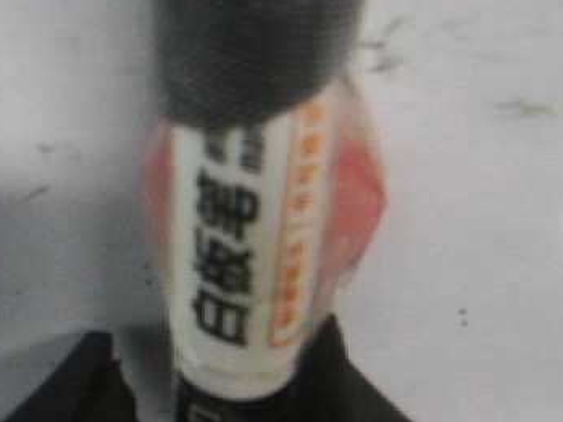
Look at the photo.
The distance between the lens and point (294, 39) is 67 mm.
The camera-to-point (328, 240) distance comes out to 86 mm.
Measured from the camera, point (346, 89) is 77 mm away.
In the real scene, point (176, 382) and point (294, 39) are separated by 44 mm, point to point.
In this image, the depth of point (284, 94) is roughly 69 mm.
